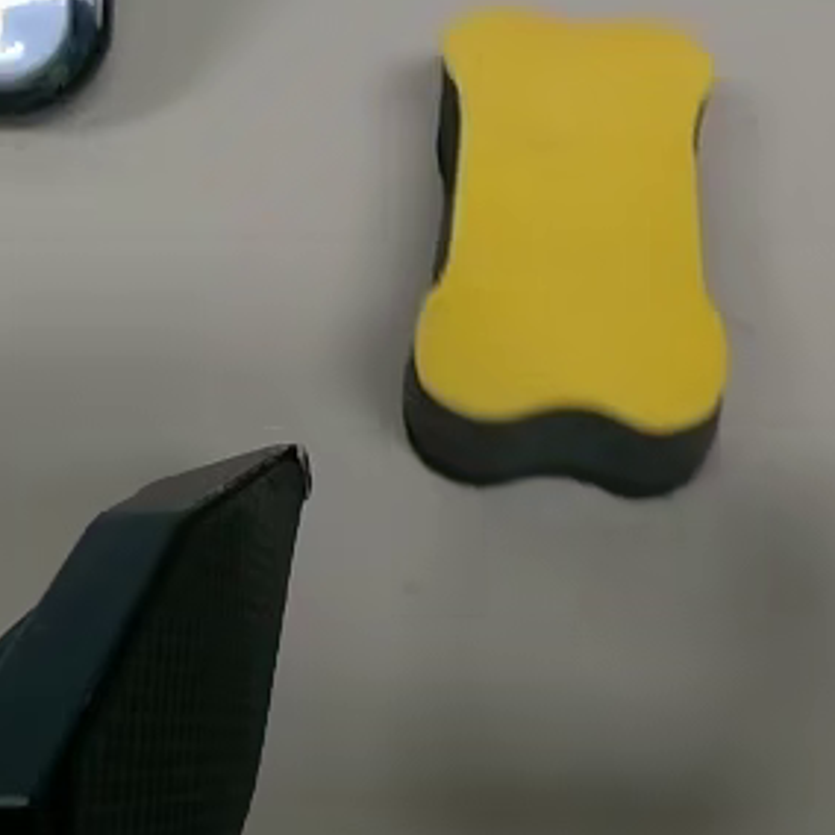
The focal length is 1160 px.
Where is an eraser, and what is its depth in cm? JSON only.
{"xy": [571, 251], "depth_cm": 12.9}
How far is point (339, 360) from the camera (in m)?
0.14
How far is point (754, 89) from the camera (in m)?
0.16
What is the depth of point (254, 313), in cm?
13.9
